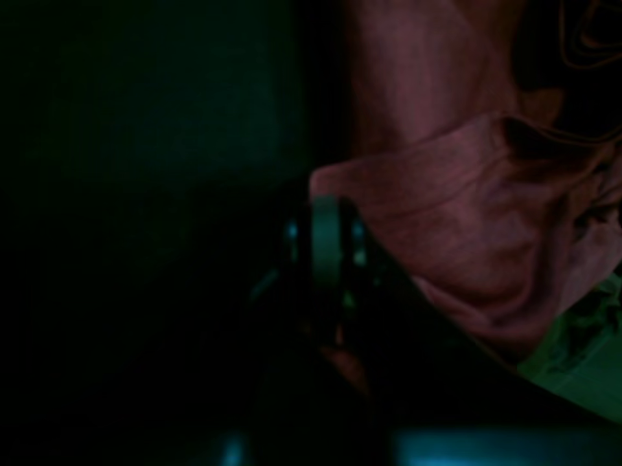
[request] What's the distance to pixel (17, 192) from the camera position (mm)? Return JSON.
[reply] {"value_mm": 80}
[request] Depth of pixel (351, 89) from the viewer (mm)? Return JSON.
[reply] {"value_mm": 118}
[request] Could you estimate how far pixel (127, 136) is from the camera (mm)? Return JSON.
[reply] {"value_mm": 89}
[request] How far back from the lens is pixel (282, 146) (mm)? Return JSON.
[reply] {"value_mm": 112}
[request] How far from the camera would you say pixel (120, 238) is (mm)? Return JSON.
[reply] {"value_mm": 92}
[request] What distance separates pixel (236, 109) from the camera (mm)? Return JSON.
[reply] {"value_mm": 103}
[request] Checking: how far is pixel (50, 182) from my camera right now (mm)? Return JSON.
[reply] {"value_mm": 83}
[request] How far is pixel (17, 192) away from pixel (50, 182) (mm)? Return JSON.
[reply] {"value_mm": 7}
